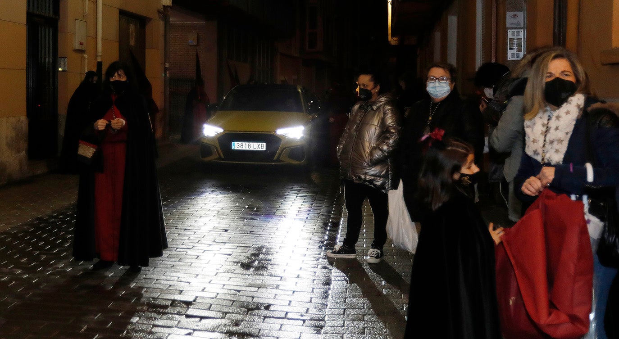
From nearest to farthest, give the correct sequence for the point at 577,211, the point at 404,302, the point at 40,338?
the point at 577,211 → the point at 40,338 → the point at 404,302

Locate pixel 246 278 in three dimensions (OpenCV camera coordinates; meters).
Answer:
(-0.52, 0.90, 5.90)

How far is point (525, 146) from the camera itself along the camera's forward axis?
12.9ft

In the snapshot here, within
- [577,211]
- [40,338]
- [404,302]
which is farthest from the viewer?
[404,302]

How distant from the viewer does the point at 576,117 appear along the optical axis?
3.62 metres

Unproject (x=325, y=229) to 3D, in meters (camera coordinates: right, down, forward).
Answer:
(0.19, 0.68, 8.10)

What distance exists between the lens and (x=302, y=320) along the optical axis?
4805 mm

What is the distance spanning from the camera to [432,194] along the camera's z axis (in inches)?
126

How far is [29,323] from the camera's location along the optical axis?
4676 millimetres

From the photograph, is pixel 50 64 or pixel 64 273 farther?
pixel 50 64

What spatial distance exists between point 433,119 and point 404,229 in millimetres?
948

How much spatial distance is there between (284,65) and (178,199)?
92.8ft

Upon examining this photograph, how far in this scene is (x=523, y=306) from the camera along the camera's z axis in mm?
3168

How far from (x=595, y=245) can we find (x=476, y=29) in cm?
1044

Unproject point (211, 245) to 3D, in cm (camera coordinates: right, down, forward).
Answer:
(-98, 75, 713)

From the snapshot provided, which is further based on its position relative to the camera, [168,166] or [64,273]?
[168,166]

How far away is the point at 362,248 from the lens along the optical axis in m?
7.09

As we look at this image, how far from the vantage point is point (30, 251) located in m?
6.75

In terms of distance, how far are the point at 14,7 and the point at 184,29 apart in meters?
14.7

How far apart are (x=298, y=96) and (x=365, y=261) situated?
25.2 ft

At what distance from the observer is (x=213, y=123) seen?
41.9 ft

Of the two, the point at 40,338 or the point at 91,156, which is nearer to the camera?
the point at 40,338

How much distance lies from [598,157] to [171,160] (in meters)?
12.8
